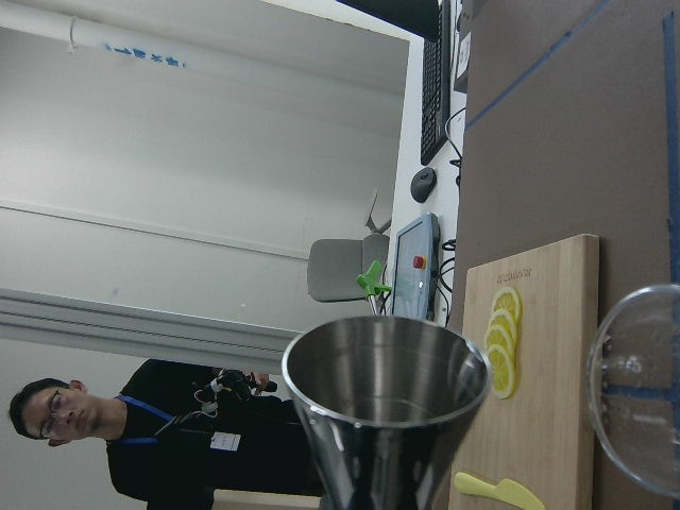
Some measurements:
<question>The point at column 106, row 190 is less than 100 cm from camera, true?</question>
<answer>no</answer>
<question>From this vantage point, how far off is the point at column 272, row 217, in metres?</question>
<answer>about 2.696 m</answer>
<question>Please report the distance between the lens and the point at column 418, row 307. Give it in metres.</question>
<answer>about 1.108 m</answer>
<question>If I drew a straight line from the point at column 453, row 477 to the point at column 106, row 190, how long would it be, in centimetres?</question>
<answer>about 240.2 cm</answer>
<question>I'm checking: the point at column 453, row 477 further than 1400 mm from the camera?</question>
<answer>no</answer>
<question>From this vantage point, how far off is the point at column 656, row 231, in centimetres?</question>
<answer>about 40.8 cm</answer>
